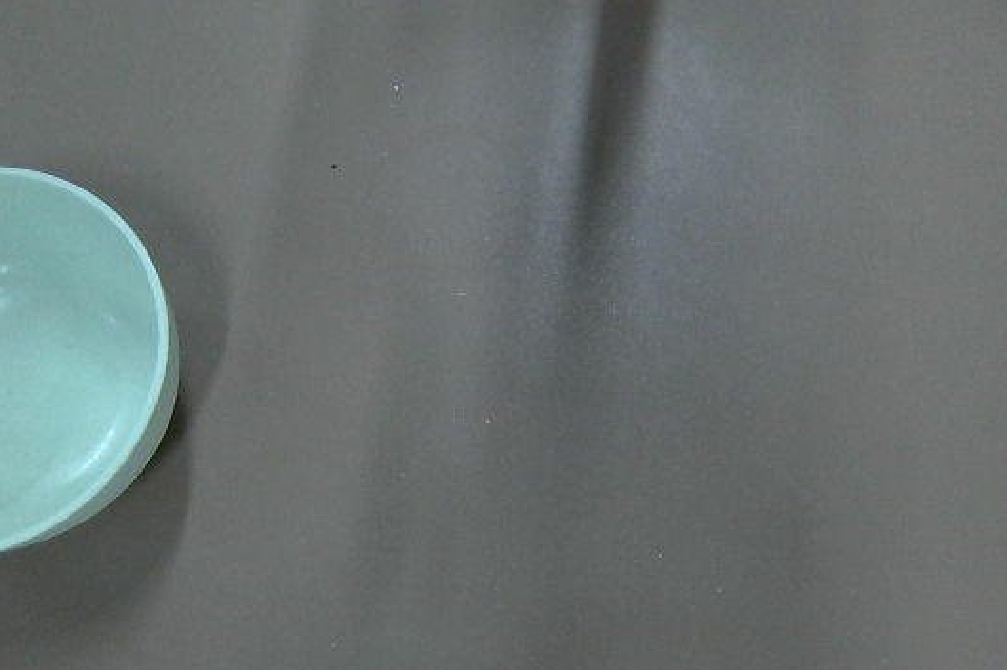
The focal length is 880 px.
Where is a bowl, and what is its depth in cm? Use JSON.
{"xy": [18, 360], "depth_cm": 33.9}
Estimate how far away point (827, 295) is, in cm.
34.6
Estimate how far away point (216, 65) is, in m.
0.37
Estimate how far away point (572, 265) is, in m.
0.35
